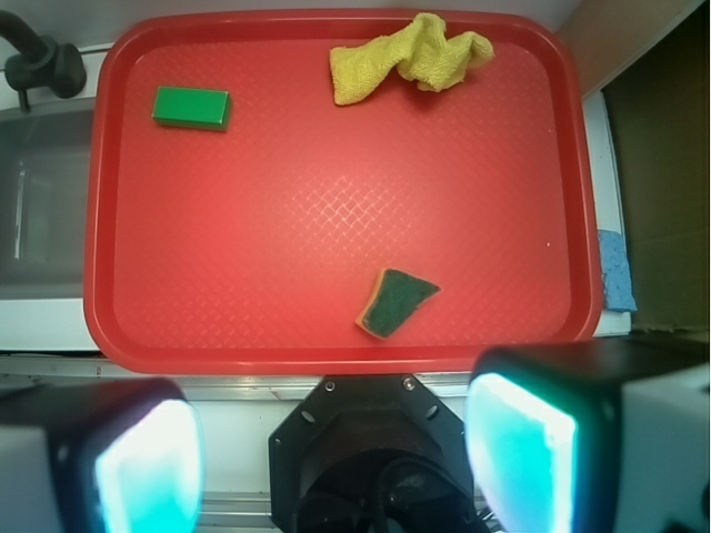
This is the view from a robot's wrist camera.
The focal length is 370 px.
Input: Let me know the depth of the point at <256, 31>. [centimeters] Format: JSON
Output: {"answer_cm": 30.4}
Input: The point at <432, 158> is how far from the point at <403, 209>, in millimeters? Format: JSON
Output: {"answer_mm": 50}
